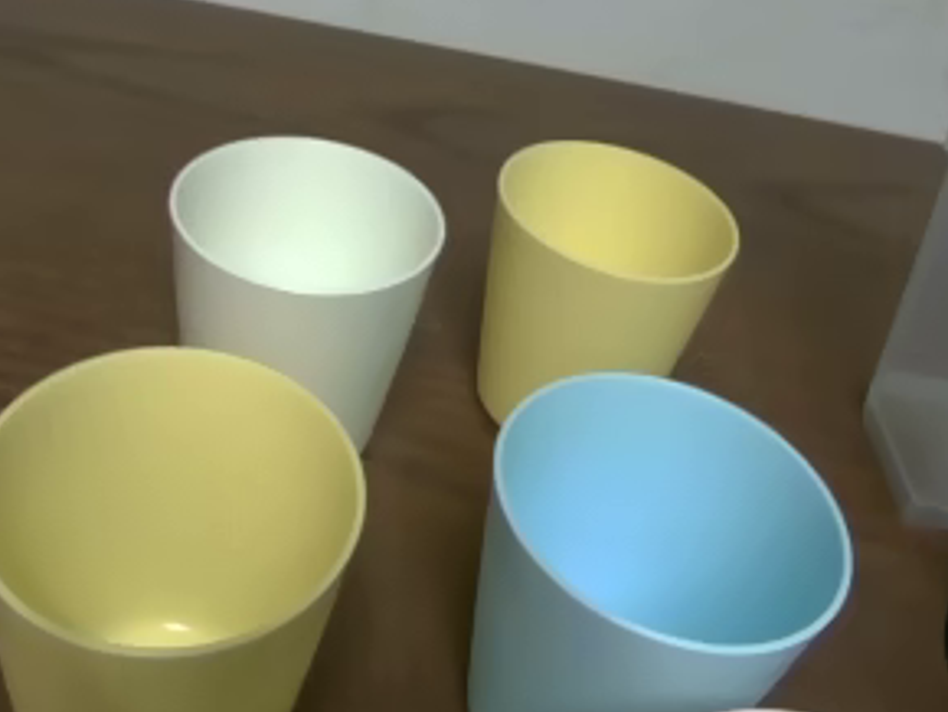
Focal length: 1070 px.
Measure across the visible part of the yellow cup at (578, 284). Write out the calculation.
Physical span: about 6.6 cm
Edges: (488, 275), (709, 298)
Span in the image = sqrt((709 - 488)^2 + (298 - 275)^2) = 222 px
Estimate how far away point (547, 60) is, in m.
0.596
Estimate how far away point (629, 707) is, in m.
0.212
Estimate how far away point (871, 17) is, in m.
0.563
